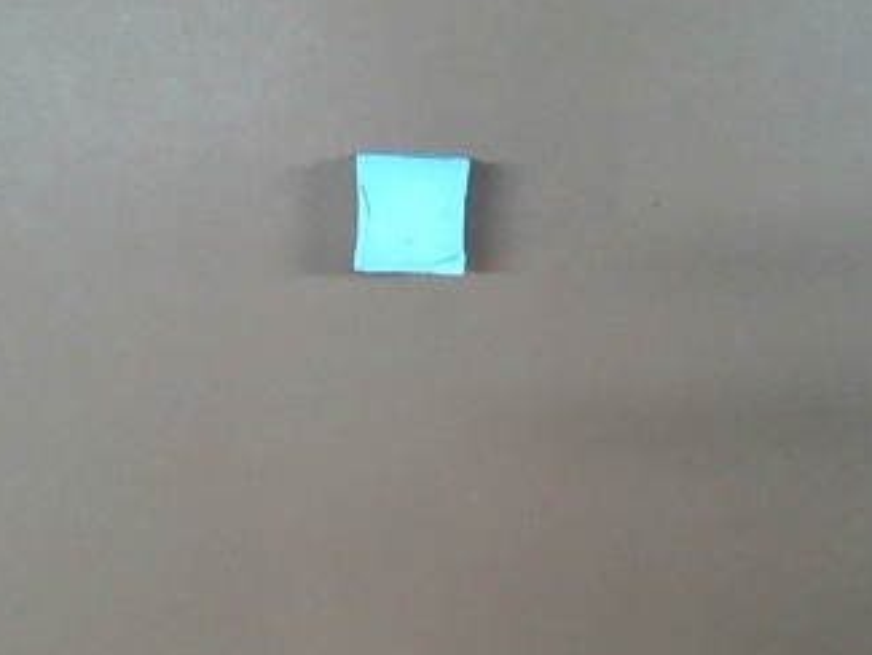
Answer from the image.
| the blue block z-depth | 59.1 centimetres |
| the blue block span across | 6.1 centimetres |
